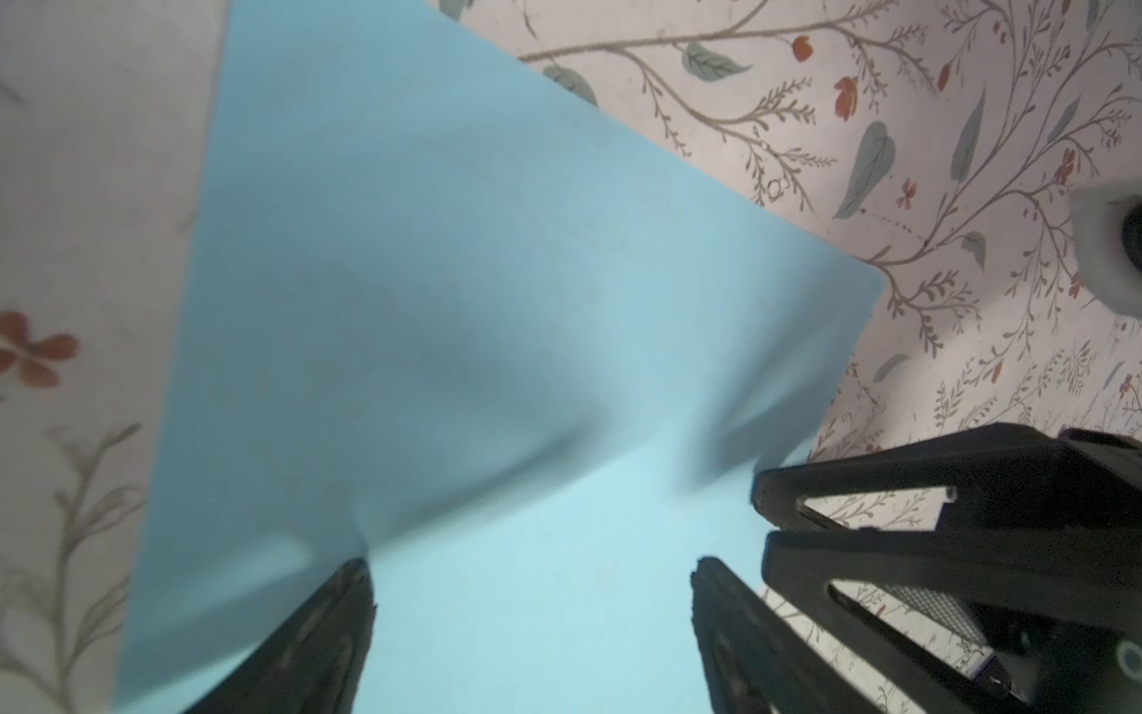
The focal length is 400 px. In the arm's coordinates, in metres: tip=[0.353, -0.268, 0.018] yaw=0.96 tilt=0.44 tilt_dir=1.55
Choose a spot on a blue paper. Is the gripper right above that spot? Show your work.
Blue paper: pixel (495, 310)
Going straight down, the gripper lands at: (511, 538)
Error right in the image ≈ -0.003 m
Error up in the image ≈ 0.059 m
Image right, in the arm's axes = (cos(yaw), sin(yaw)) = (cos(0.96), sin(0.96)) = (0.574, 0.819)
Image up, in the arm's axes = (-sin(yaw), cos(yaw)) = (-0.819, 0.574)
Move = error right × image right + error up × image up = -0.003 × (0.574, 0.819) + 0.059 × (-0.819, 0.574) = (-0.050, 0.031) m
Goal = tip + move = (0.353, -0.268) + (-0.050, 0.031) = (0.303, -0.237) m
Length of the move = √((-0.050)² + 0.031²) = 0.059 m
Lined up (within 0.02 m)? 0.059 ≥ 0.02, so no
